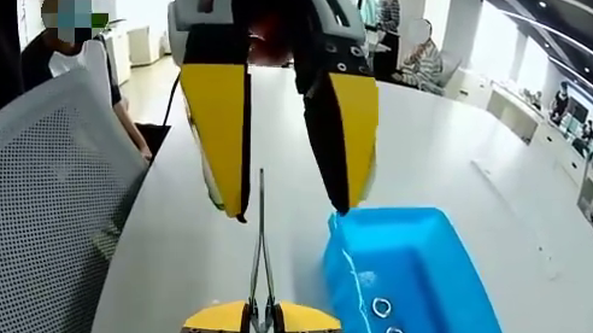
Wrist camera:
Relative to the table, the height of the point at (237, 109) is 6 inches.
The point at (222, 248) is 0 inches above the table.
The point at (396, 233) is 1 inch above the table.
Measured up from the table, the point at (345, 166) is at 6 inches.
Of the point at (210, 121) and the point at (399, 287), the point at (210, 121) is higher.
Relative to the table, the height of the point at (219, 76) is 7 inches.
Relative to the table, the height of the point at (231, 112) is 6 inches.
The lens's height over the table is 7 inches.
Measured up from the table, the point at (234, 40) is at 7 inches.
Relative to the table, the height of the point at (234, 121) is 6 inches.
